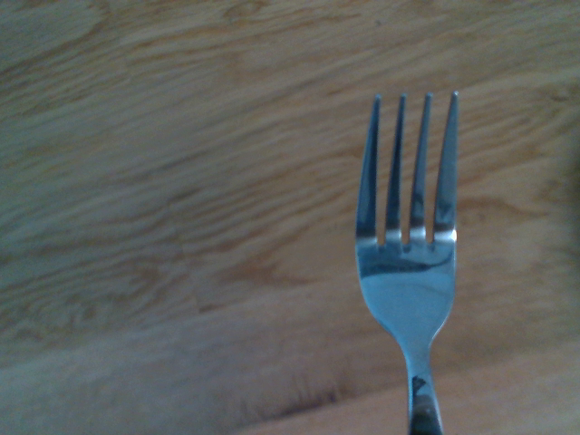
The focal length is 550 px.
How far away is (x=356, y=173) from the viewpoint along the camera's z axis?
0.216m

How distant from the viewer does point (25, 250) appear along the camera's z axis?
21.9 cm

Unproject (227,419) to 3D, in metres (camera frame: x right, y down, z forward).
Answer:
(-0.025, 0.080, 0.214)

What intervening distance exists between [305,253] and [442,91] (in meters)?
0.083

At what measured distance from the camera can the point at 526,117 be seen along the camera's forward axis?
0.216 meters

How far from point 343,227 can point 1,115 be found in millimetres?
144

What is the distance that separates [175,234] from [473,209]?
11.7cm

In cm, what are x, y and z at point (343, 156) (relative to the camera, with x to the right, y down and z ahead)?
(2.1, -2.2, 21.7)

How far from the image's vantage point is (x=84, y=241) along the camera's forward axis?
21.8 cm

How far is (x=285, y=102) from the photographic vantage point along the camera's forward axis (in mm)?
219

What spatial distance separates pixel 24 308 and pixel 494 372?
184 millimetres

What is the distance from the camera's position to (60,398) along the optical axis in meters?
0.217

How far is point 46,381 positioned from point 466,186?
0.181m

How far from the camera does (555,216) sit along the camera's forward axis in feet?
0.701

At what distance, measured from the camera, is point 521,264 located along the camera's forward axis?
21.3 cm

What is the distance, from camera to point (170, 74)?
22.1cm

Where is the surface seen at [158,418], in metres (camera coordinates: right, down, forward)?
(-0.052, 0.080, 0.215)

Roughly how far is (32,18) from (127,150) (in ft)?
0.221
